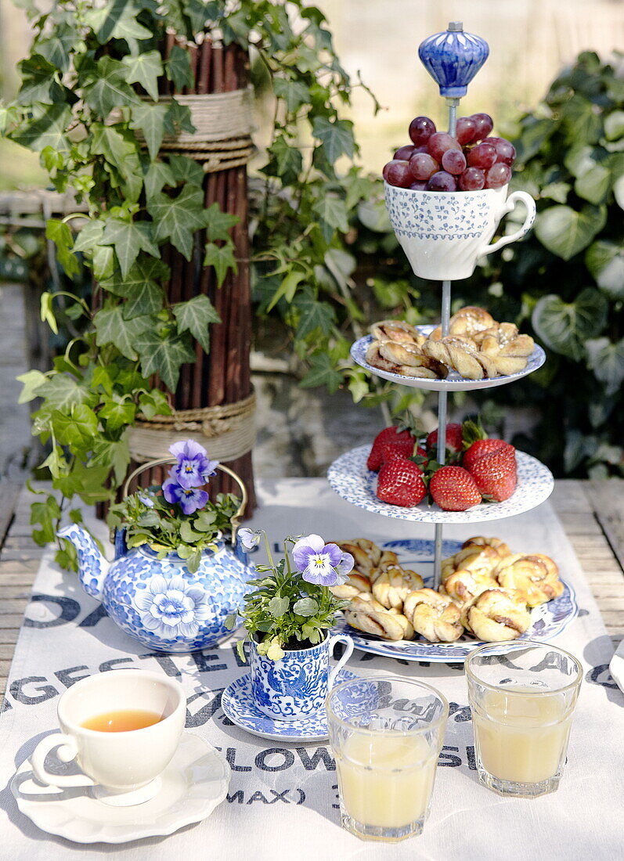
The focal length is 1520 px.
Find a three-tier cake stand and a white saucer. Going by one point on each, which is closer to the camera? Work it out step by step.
Three-tier cake stand: at (535, 478), depth ~ 140.1 cm
White saucer: at (138, 820), depth ~ 110.0 cm
Depths: 110.0 < 140.1
Closer: white saucer
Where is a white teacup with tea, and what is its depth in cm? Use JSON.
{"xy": [116, 735], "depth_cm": 107.3}
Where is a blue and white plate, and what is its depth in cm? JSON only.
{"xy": [465, 645], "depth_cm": 131.4}
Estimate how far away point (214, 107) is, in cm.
148.8
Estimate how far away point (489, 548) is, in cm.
141.5
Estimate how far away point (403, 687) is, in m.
1.139
